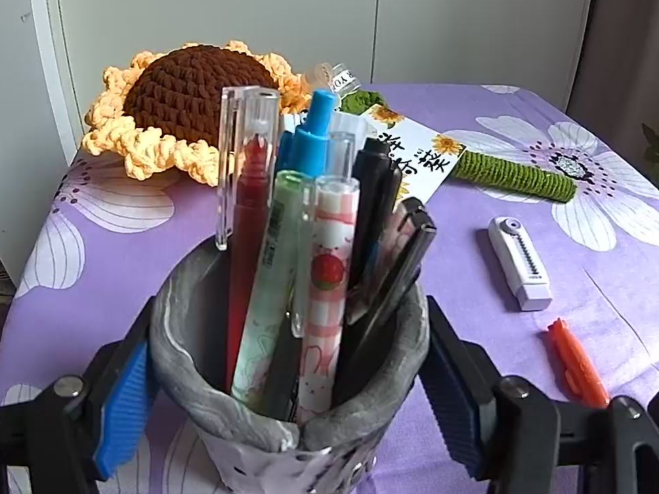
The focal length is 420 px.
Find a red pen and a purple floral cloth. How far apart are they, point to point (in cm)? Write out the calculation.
Red pen: at (247, 110), depth ≈ 10.1 cm
Purple floral cloth: at (639, 282), depth ≈ 22.9 cm
Gap in the image plane ≈ 28.3 cm
Depth gap = 22.9 - 10.1 = 12.8 cm
Straight-line distance = √(gap in the image plane² + depth gap²) = √(28.3² + 12.8²) = 31.1 cm
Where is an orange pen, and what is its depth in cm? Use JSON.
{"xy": [582, 377], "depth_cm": 16.6}
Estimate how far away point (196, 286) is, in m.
0.10
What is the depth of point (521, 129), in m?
0.42
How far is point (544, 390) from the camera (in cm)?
17.3
